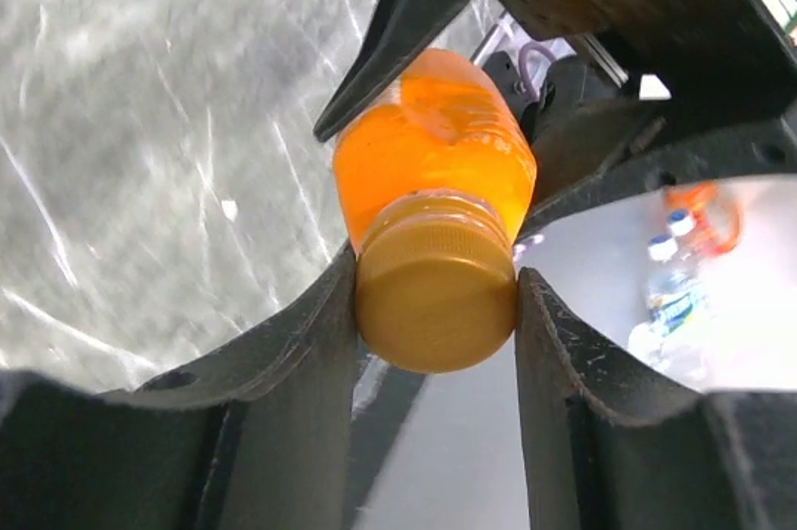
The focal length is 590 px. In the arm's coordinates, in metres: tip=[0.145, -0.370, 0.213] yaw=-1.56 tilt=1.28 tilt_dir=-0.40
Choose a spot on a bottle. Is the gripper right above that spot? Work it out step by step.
Bottle: pixel (434, 164)
Where the gripper would land: (118, 291)
Gap right in the image ≈ -0.003 m
Gap up in the image ≈ 0.029 m
Image right, in the arm's axes = (cos(yaw), sin(yaw)) = (cos(-1.56), sin(-1.56)) = (0.011, -1.000)
Image up, in the arm's axes = (-sin(yaw), cos(yaw)) = (1.000, 0.011)
Move = gap right · image right + gap up · image up = -0.003 · (0.011, -1.000) + 0.029 · (1.000, 0.011) = (0.029, 0.003) m
New position = tip + move = (0.145, -0.370) + (0.029, 0.003) = (0.174, -0.367) m
Length of the move = √(0.029² + 0.003²) = 0.029 m
Lined up (within 0.02 m)? 0.029 ≥ 0.02, so no
